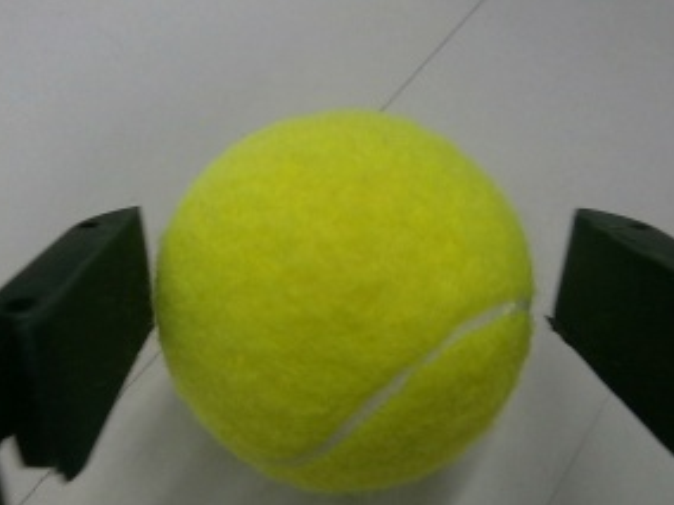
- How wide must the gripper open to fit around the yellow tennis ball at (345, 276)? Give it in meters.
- Roughly 0.057m.
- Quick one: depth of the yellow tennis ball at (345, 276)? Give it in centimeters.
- Approximately 6.4cm.
